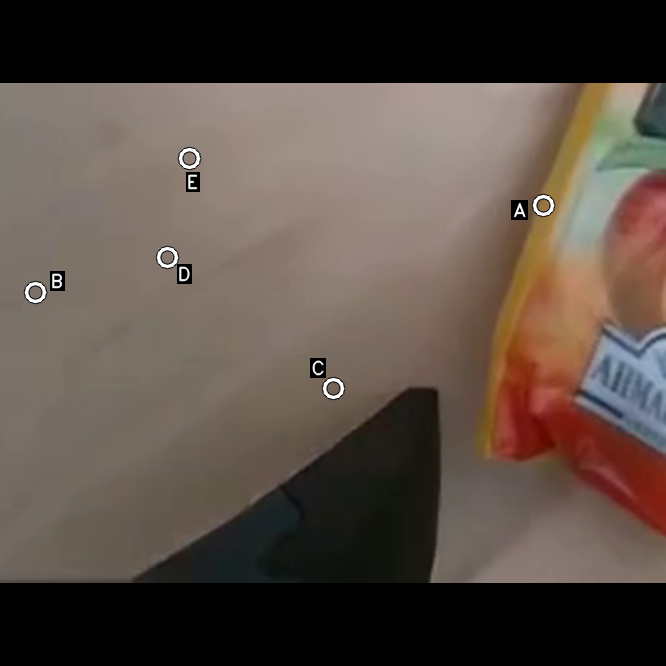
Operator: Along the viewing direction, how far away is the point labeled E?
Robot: About 9.2 cm.
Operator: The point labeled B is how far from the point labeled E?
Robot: About 2.1 cm.
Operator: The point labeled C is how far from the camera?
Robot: About 10.4 cm.
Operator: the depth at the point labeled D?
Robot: About 9.4 cm.
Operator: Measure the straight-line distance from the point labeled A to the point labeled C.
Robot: About 3.6 cm.
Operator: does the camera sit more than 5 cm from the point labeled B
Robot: Yes.
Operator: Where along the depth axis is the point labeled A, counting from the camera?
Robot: About 10.1 cm.
